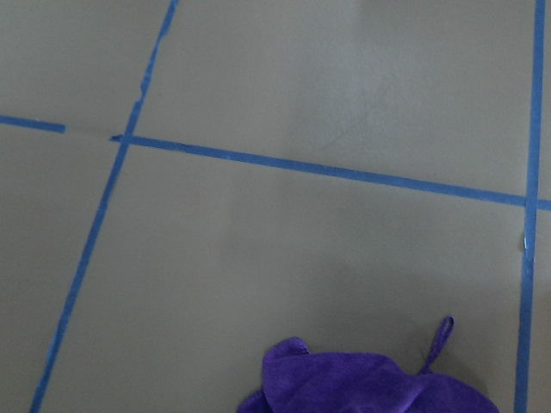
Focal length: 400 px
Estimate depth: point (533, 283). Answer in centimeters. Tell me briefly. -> Looking through the camera, point (533, 283) is about 33.8 cm away.
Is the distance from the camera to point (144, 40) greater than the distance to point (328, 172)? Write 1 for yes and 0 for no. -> 1
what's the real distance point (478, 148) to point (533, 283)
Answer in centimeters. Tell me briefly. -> Between point (478, 148) and point (533, 283), the distance is 12.9 cm.
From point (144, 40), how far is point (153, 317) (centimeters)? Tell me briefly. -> The real-world distance between point (144, 40) and point (153, 317) is approximately 30.1 cm.
